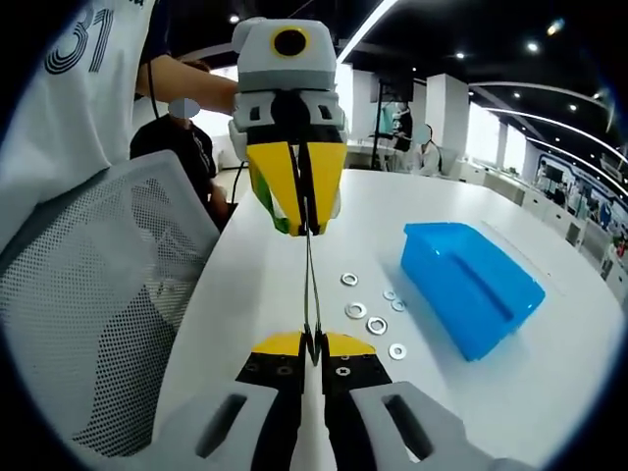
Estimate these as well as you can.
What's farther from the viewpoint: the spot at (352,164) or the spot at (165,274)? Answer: The spot at (352,164)
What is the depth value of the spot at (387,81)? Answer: 1.45 m
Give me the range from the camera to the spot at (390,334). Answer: 0.16 m
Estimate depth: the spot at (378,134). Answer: 1.74 m
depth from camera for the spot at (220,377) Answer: 0.12 m
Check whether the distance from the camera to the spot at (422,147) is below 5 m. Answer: Yes
